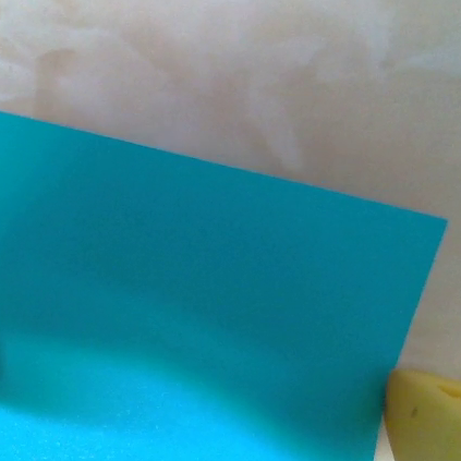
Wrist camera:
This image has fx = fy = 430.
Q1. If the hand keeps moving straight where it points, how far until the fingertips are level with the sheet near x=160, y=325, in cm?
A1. 0.9

